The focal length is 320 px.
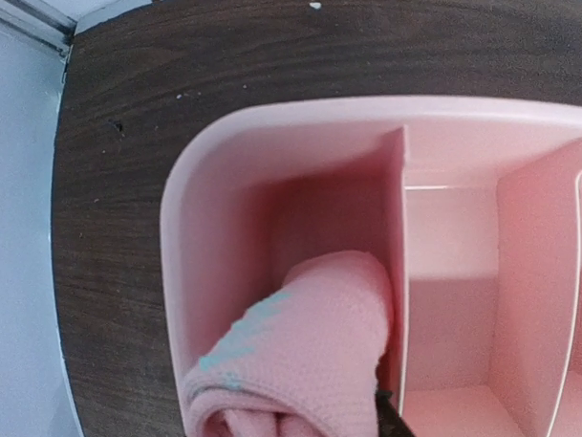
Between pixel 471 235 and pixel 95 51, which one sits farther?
pixel 95 51

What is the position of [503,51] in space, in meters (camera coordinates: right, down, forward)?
(0.118, -0.095, 0.137)

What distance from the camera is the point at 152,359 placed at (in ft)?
0.58

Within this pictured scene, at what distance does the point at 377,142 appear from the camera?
0.290 feet

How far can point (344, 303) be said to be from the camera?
0.249 ft

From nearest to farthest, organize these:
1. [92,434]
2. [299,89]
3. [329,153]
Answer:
[329,153] < [299,89] < [92,434]

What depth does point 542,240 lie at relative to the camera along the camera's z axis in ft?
0.31

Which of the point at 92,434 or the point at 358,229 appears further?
the point at 92,434

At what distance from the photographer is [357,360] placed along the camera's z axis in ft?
0.21

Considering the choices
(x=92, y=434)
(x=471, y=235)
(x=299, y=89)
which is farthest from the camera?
(x=92, y=434)

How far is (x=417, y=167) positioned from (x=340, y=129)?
0.06m

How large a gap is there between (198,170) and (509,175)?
12.9 cm

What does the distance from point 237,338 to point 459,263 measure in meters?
0.12

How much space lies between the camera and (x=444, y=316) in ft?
0.46

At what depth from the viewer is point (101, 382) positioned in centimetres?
18.9

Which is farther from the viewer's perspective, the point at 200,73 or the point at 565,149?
the point at 200,73

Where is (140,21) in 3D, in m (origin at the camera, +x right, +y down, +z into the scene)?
(-0.108, -0.142, 0.186)

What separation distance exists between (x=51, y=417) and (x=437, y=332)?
1.144 ft

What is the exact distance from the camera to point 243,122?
7.7 centimetres

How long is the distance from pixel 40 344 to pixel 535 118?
368mm

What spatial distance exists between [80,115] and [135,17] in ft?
0.27

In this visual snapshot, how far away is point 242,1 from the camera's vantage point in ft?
0.56

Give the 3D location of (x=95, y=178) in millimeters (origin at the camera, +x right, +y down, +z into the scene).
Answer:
(-132, -28, 189)
